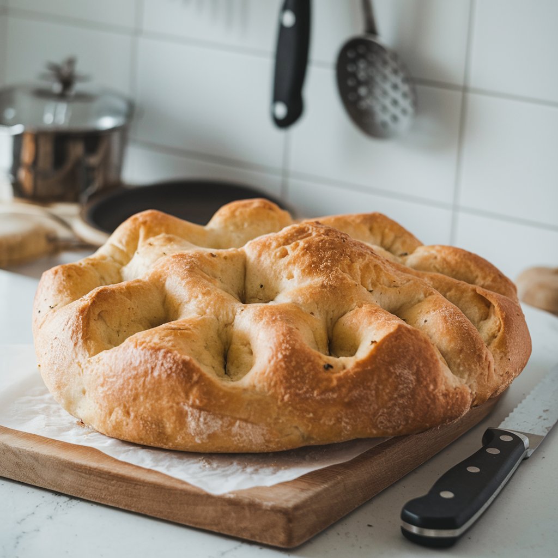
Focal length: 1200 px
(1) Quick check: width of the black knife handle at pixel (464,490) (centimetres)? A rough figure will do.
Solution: Close to 3 cm.
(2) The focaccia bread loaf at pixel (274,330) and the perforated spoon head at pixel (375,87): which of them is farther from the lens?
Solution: Farther: the perforated spoon head
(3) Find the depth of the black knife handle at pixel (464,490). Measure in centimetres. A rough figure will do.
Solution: Approximately 68 cm.
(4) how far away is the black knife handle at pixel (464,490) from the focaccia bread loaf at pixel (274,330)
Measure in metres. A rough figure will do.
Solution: My estimate is 0.14 m.
